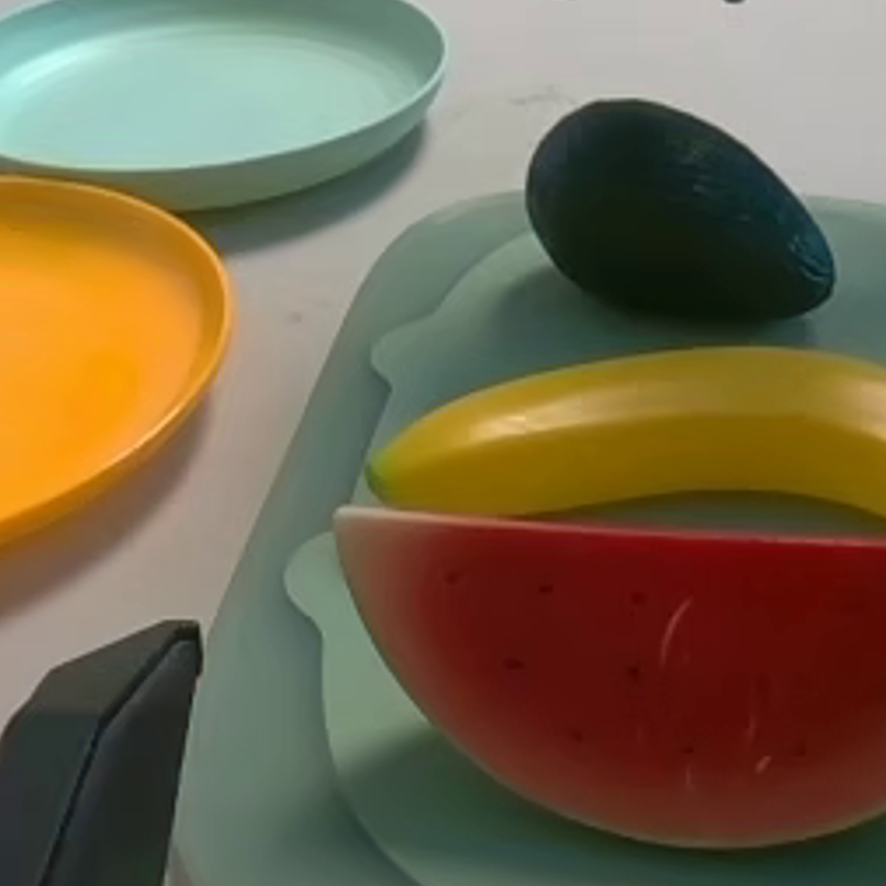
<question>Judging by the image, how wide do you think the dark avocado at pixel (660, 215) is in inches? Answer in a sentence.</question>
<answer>The span of the dark avocado at pixel (660, 215) from edge to edge is 2.1 inches.</answer>
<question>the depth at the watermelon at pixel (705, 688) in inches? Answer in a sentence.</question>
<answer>From the lens, the watermelon at pixel (705, 688) is about 9.3 inches away.</answer>
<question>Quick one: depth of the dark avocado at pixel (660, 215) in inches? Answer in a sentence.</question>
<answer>The estimated depth of the dark avocado at pixel (660, 215) from the camera is 14.6 inches.</answer>
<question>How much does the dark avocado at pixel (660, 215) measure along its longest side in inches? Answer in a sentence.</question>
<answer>The longest visible dimension of the dark avocado at pixel (660, 215) is 3.0 inches.</answer>
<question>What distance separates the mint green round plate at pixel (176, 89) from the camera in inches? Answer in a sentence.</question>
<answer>The z-distance from the camera to the mint green round plate at pixel (176, 89) is 21.3 inches.</answer>
